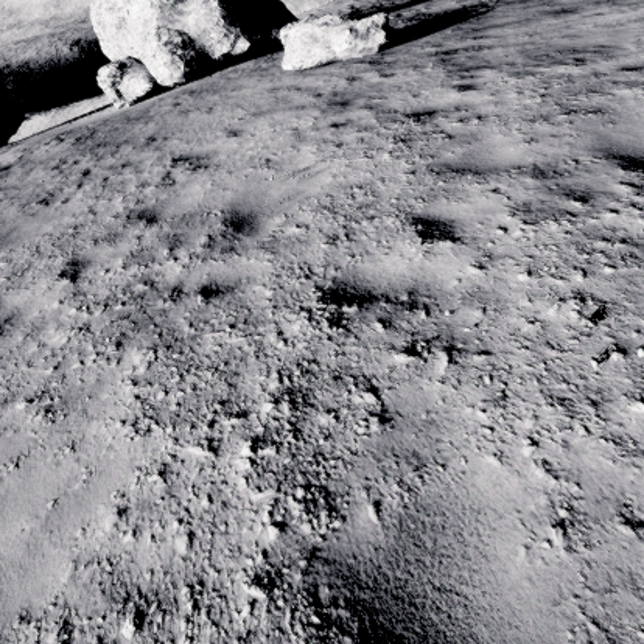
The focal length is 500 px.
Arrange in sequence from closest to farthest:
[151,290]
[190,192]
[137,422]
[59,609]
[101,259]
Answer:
[59,609], [137,422], [151,290], [101,259], [190,192]

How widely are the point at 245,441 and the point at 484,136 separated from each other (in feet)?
14.2

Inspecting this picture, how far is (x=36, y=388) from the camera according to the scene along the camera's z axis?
13.8ft

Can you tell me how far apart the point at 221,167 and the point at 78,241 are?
2166 mm

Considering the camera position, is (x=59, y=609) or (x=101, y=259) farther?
(x=101, y=259)

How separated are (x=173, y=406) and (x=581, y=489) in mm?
2478

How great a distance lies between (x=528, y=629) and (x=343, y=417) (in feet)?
4.39

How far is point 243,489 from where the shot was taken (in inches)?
110

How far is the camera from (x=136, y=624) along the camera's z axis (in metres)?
2.47

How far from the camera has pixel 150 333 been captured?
4302mm

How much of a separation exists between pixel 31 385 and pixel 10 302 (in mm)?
1896

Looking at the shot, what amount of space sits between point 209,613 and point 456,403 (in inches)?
58.2

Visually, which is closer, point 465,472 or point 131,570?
point 465,472

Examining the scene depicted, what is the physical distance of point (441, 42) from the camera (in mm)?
10596

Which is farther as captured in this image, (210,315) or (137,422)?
(210,315)

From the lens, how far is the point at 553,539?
208 centimetres

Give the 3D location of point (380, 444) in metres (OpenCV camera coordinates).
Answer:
(0.32, 0.63, 2.71)

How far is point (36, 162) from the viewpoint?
11406mm

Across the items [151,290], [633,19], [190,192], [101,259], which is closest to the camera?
[151,290]

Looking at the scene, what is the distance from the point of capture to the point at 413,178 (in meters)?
5.08

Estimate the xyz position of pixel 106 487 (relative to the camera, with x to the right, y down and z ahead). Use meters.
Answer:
(-1.20, 0.91, 3.15)

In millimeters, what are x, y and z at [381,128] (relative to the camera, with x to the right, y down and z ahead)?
(842, -2725, 6647)

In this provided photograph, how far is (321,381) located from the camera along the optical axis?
3207mm
